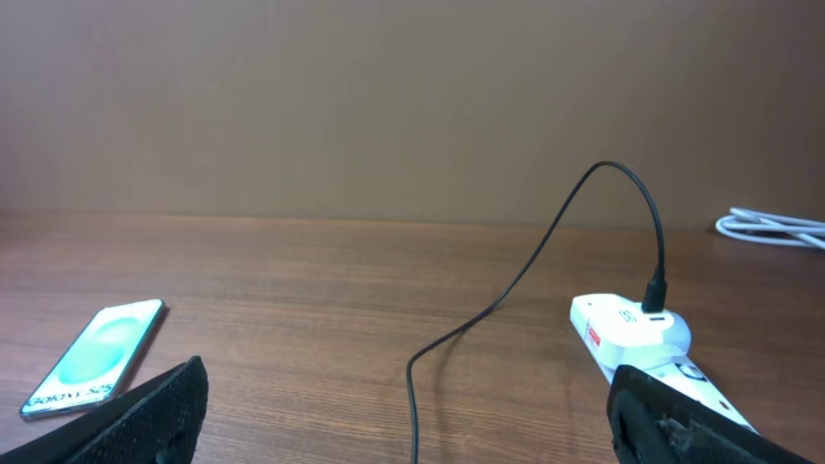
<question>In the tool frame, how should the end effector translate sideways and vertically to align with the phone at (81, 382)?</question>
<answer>left 277mm, down 191mm</answer>
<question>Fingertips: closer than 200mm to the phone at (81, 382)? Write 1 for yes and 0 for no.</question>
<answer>0</answer>
